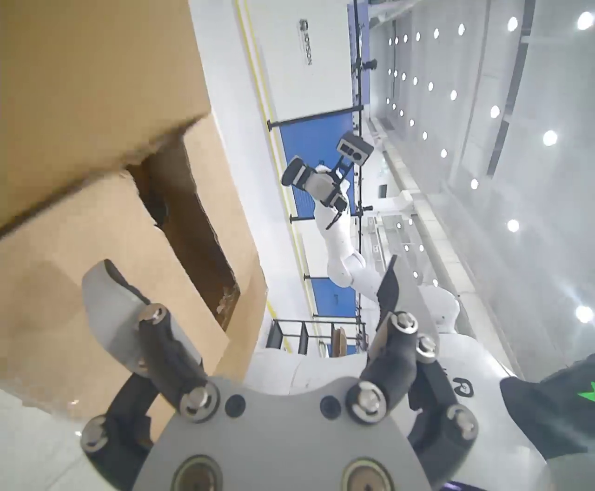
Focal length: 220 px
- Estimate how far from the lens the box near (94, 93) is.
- 12.4 cm
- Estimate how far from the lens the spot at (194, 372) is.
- 6.6 cm
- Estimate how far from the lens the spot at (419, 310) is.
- 8.9 cm
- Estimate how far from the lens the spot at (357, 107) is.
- 246.8 cm
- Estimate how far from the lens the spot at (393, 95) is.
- 671.3 cm
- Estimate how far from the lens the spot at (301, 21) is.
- 203.6 cm
